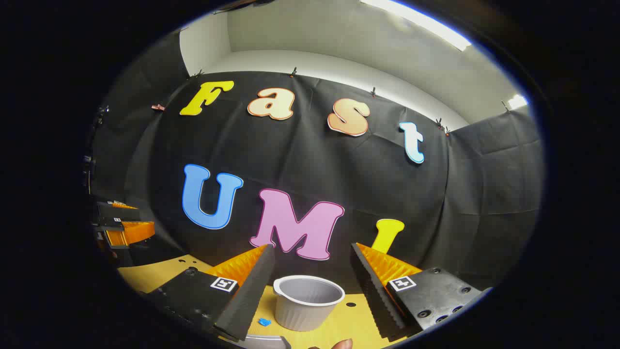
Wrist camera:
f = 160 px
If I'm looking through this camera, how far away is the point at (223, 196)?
I'd estimate 61.2 centimetres.
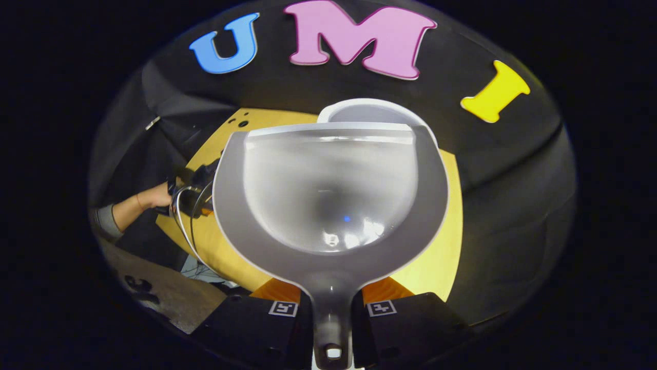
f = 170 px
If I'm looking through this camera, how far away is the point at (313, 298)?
I'd estimate 7.9 centimetres.
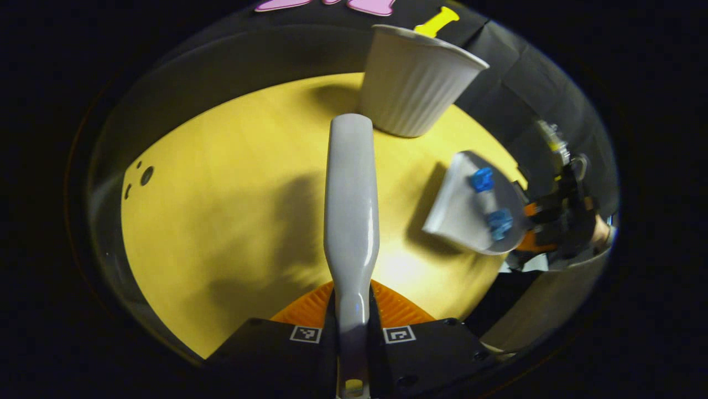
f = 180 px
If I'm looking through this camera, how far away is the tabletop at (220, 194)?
I'd estimate 22.1 centimetres.
